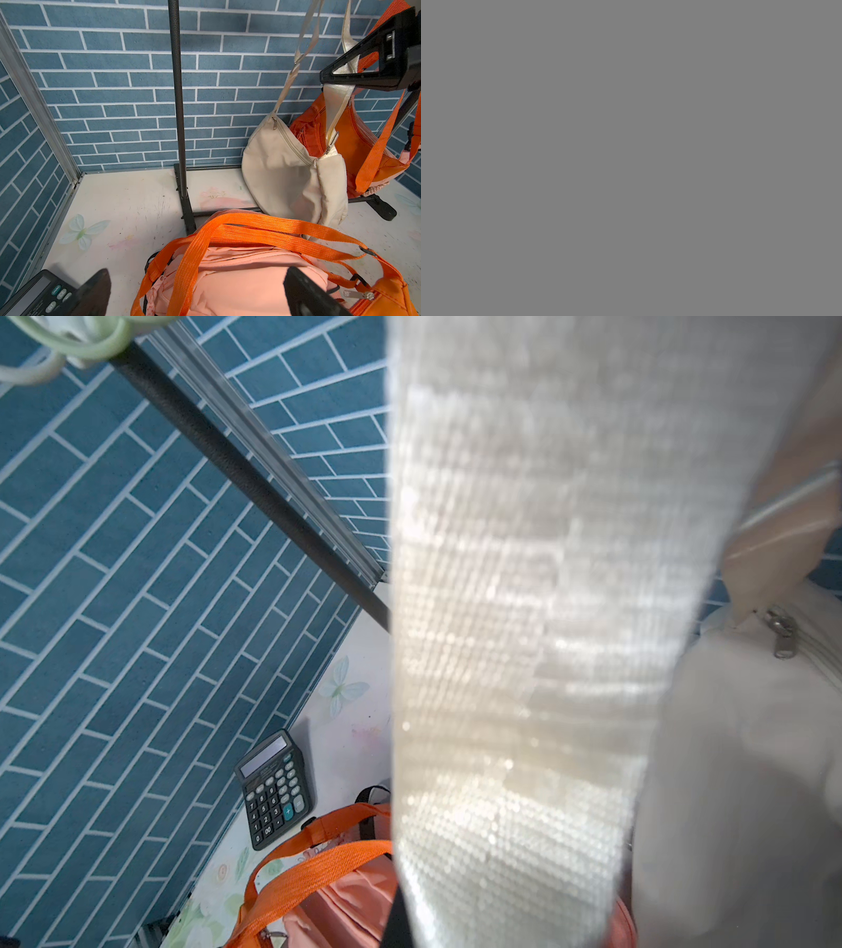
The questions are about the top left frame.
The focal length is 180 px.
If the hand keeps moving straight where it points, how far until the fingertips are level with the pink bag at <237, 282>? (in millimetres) 93
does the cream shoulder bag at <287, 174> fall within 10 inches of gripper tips no
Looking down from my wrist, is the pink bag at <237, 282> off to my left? no
